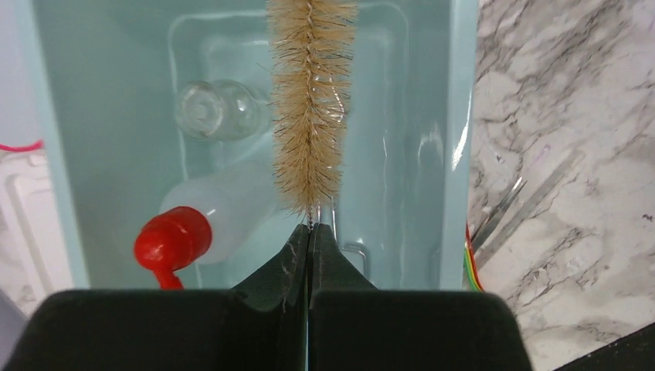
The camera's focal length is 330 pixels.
Seen from the camera, which is farther off, point (99, 270) or the bin at pixel (456, 154)?
[A] point (99, 270)
[B] the bin at pixel (456, 154)
A
Measure how far the bin at pixel (456, 154) and point (509, 74) are from each other.
[A] 11.6cm
[B] 17.0cm
B
Report the depth value at the brush at pixel (311, 101).
[A] 18.4cm
[B] 11.6cm
B
Estimate the distance from the camera to point (588, 277).
[A] 10.6cm
[B] 17.8cm
[C] 6.3cm
[D] 29.9cm
D
What is the depth value of point (509, 74)?
[A] 27.0cm
[B] 17.4cm
A
which one is more distant point (394, 41) or point (150, 20)
[A] point (150, 20)
[B] point (394, 41)
B
Work out how far point (626, 56) is from the camera's viewpoint.
[A] 49.2cm
[B] 25.7cm
B
Tell me the distance from the camera to point (570, 129).
[A] 27.3cm
[B] 15.0cm
A
